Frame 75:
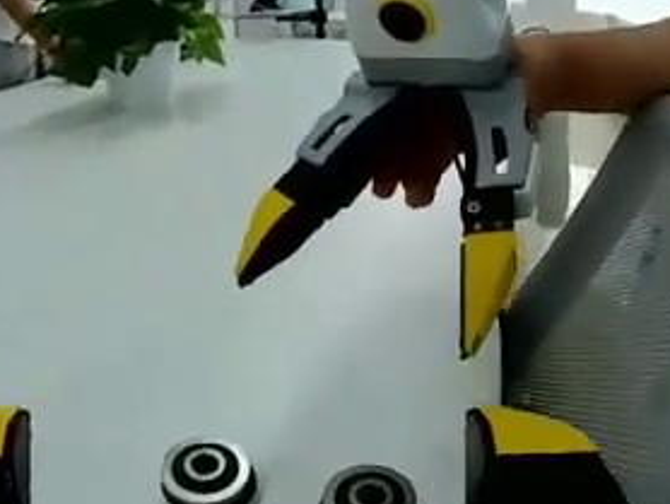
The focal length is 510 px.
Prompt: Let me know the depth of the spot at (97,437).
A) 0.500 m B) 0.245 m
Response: B

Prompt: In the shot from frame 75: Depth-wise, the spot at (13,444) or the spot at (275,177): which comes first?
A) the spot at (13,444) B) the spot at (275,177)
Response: A

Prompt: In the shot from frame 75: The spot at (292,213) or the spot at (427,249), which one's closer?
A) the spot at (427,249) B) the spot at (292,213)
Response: B

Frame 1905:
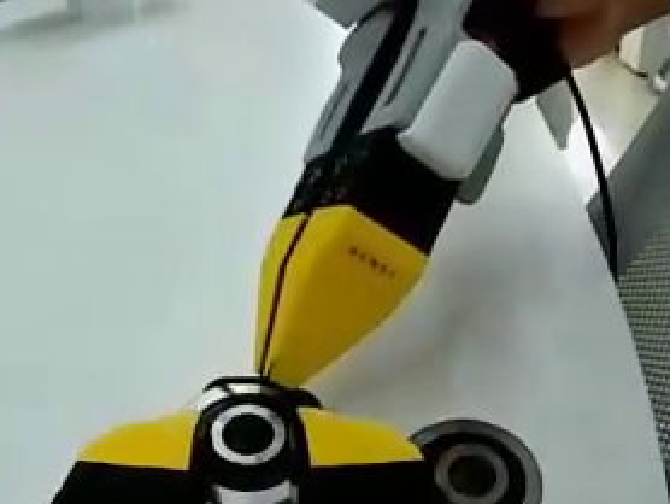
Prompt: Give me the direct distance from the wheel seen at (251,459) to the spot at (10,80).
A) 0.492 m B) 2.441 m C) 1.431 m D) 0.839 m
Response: A

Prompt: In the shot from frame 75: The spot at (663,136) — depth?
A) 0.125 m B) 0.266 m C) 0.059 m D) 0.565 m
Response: B

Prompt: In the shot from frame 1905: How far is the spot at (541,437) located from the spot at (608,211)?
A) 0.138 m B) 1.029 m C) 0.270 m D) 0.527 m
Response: A

